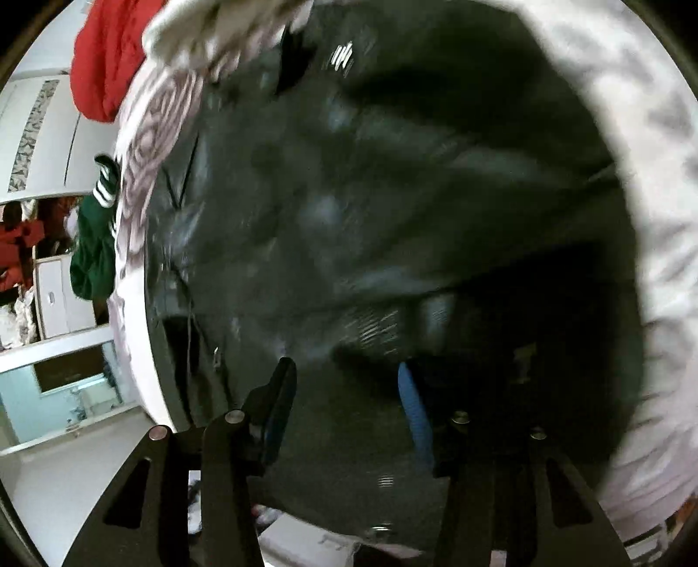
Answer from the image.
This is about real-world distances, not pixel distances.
**Question:** How far is point (124,221) located from point (134,180)?
**Answer:** 9.8 centimeters

**Question:** How far is point (251,413) located from point (263,350)?
**Answer:** 11.6 centimeters

**Question:** How far is point (145,452) located from point (389,396)?
**Answer:** 12.3 centimeters

**Question:** Figure out whether point (389,396) or point (251,413) is nearer the camera.
**Answer:** Point (251,413)

**Question:** Which lies at a shorter distance from the camera: point (134,180) or point (440,429)?
**Answer:** Point (440,429)

**Question:** What's the distance from my viewpoint to point (124,221)?
**Answer:** 41.6 centimeters

**Question:** Find the depth of point (145,452).
**Answer:** 5.3 centimeters

